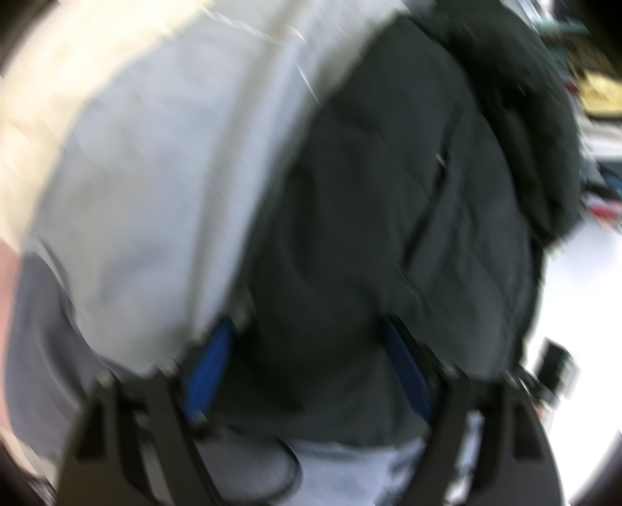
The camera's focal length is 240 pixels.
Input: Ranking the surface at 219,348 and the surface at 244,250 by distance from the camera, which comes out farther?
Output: the surface at 244,250
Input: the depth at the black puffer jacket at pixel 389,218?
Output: 12.0 cm
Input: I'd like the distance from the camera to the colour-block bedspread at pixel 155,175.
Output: 9.3 cm
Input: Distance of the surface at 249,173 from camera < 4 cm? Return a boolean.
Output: false
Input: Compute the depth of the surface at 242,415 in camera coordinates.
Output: 9.8 cm
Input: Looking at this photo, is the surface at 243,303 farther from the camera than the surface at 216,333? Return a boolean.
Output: true
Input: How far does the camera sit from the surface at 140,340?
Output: 9.6 cm
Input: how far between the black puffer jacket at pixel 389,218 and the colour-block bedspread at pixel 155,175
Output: 12.0 cm
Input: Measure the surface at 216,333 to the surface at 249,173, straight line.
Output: 7.6 cm
